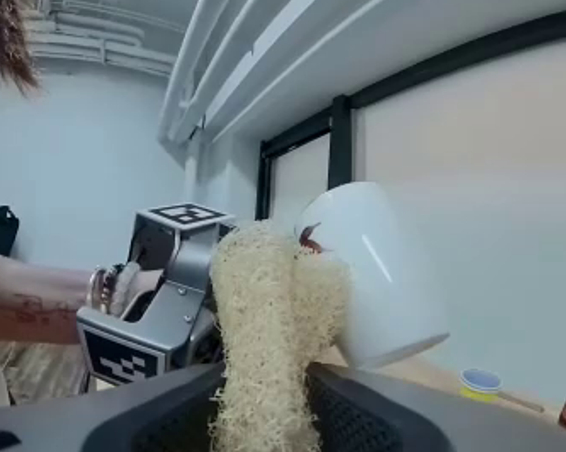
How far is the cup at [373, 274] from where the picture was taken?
4.9 in
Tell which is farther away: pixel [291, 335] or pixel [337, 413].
pixel [291, 335]
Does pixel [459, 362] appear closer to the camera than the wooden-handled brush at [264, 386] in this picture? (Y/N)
N
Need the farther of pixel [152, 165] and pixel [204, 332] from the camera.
pixel [152, 165]
